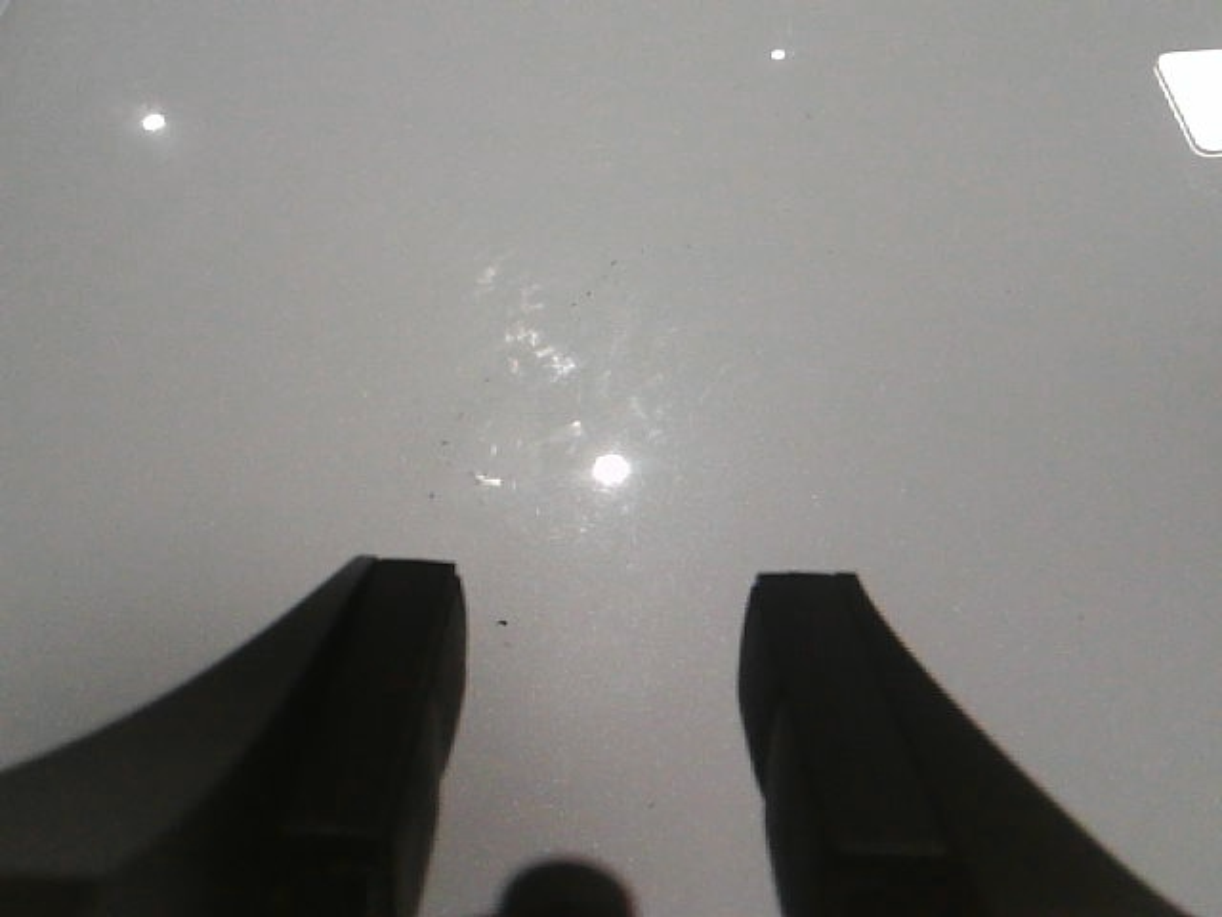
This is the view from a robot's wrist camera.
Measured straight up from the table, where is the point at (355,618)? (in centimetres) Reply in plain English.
Its height is 17.5 centimetres.
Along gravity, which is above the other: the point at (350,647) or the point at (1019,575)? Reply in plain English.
The point at (350,647) is higher.
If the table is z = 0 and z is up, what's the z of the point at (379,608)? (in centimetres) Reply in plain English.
Its height is 17.3 centimetres.
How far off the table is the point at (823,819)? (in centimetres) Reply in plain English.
It's 18.5 centimetres up.
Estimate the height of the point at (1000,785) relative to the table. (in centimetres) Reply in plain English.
Its height is 18.3 centimetres.
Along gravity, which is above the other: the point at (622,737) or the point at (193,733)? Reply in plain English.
The point at (193,733) is higher.
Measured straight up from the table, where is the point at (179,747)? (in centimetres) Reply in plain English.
It's 19.5 centimetres up.
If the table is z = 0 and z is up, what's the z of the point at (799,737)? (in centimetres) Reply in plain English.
It's 18.0 centimetres up.
